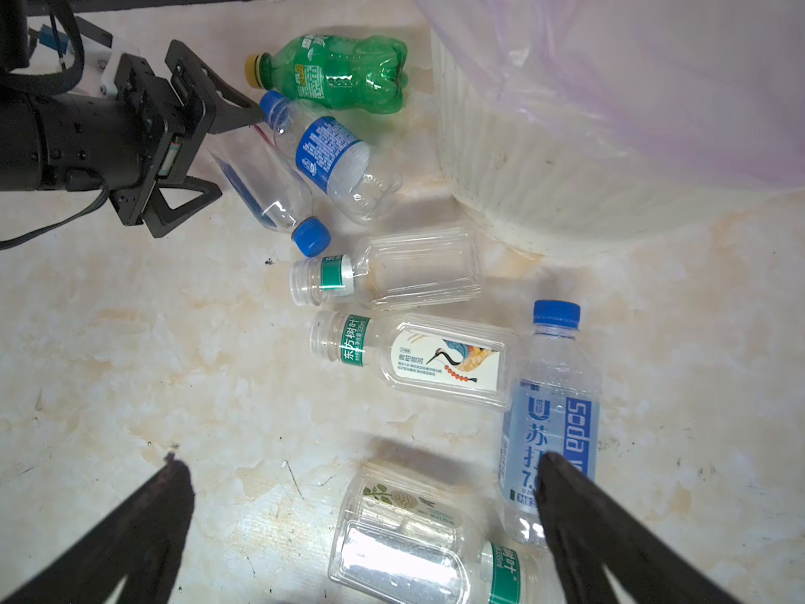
Side offset from my fingertips to the blue cap located at (x=312, y=238)?

Something like 4.2 cm to the left.

Gripper-frame vertical error to the yellow cap located at (x=253, y=71)?

Moving 9.6 cm up aligns it.

How far does the bird label located at (x=440, y=363) sit from the gripper fingertips?

The bird label located at (x=440, y=363) is 17.7 cm away.

Sideways distance, fingertips to the yellow cap located at (x=253, y=71)?

About 10.5 cm to the left, I think.

How far does the arm still need to advance before the fingertips are even with the blue cap located at (x=312, y=238)?

23.5 cm ahead.

What is the forward (approach-axis) distance from the jaw tips to the yellow cap located at (x=253, y=71)?

Still 34.2 cm.

